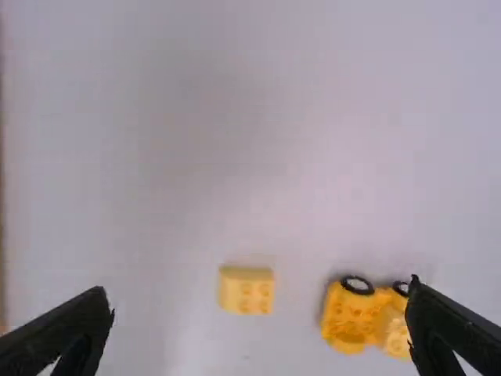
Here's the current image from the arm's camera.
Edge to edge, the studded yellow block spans 2 in.
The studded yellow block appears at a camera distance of 10 in.
